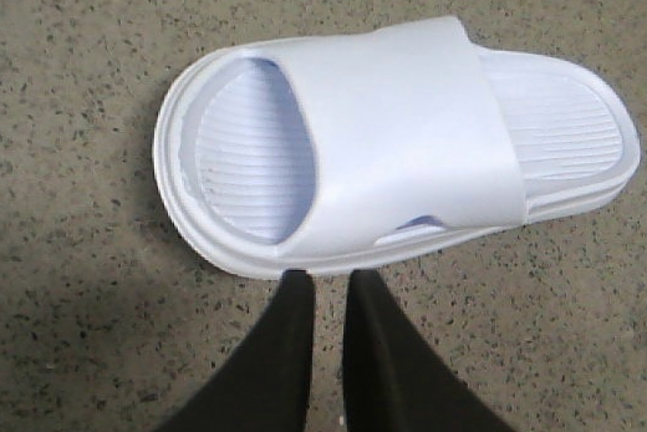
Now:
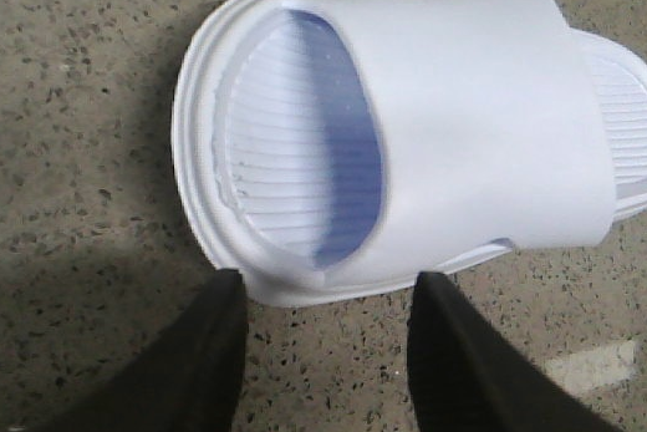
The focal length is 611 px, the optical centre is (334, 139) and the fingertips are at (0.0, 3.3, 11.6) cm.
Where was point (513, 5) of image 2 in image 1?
[426, 35]
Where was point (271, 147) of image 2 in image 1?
[238, 159]
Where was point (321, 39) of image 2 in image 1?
[276, 77]
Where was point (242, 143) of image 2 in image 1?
[211, 155]
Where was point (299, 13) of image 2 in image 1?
[258, 60]
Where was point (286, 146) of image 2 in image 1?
[251, 159]
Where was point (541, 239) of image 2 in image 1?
[464, 216]
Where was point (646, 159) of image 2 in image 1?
[600, 158]
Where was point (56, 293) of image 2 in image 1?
[80, 272]
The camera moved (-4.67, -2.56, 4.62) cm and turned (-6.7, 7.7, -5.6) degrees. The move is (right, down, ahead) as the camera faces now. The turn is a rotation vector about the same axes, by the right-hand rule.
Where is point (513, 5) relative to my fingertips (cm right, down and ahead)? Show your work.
In image 1: (426, 35)
Lens distortion: small
Without the rotation = (426, 35) rotated by (6.7, -7.7, 5.6) degrees = (358, -33)
Shift in x = 358 - 513 = -155 px
Pixels from centre = 358 - 334 = 24 px
Depth = (focal length * move right - pixels from centre * move ahead) / shift = (611 * (-4.67) - 24 * 4.62) / (-155) = (-2853.37 - 110.88) / (-155) = -2964.25 / (-155) = 19.1 cm
Right of the camera = (x - centre x) * depth / focal length = (513 - 334) * 19.1 / 611 = 5.6 cm
Down from the camera = (y - centre y) * depth / focal length = (5 - 139) * 19.1 / 611 = -4.2 cm
From the fingertips = (right, down, depth) - fingertips = (5.6, -4.2, 19.1) - (0.0, 3.3, 11.6) = (5.6, -7.5, 7.5) cm
If I closed now, would that point be between the fingertips? no
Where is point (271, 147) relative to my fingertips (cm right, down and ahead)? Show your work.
In image 1: (238, 159)
Lens distortion: small
Without the rotation = (238, 159) rotated by (6.7, -7.7, 5.6) degrees = (153, 73)
Shift in x = 153 - 271 = -118 px
Pixels from centre = 153 - 334 = -181 px
Depth = (focal length * move right - pixels from centre * move ahead) / shift = (611 * (-4.67) - (-181) * 4.62) / (-118) = (-2853.37 - (-836.22)) / (-118) = -2017.15 / (-118) = 17.1 cm
Right of the camera = (x - centre x) * depth / focal length = (271 - 334) * 17.1 / 611 = -1.8 cm
Down from the camera = (y - centre y) * depth / focal length = (147 - 139) * 17.1 / 611 = 0.2 cm
From the fingertips = (right, down, depth) - fingertips = (-1.8, 0.2, 17.1) - (0.0, 3.3, 11.6) = (-1.8, -3.1, 5.5) cm
If I closed now, would that point be between the fingertips? no
